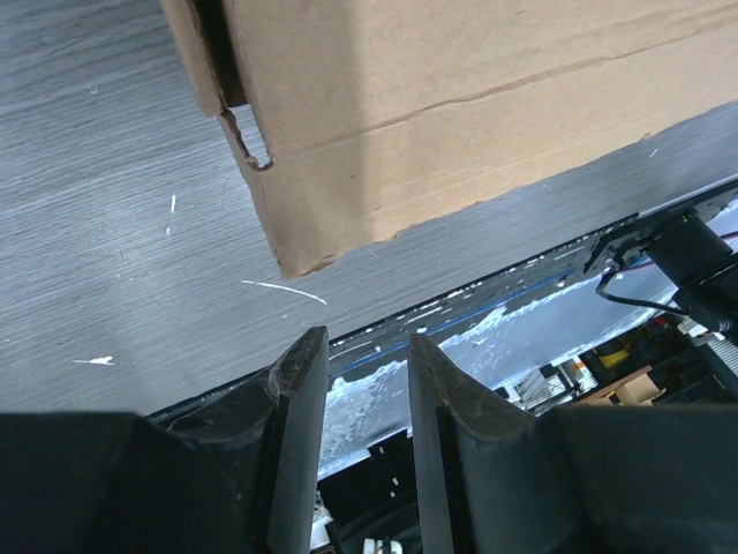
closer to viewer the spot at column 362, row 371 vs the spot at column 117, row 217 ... spot at column 117, row 217
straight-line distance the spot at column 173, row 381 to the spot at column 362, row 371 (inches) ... 7.7
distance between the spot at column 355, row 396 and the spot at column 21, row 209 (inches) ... 15.9
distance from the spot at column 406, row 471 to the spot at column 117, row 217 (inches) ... 38.1
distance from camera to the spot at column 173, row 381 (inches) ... 12.7
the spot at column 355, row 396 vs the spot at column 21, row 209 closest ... spot at column 21, row 209
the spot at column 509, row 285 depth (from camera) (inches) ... 18.0
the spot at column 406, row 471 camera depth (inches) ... 40.1
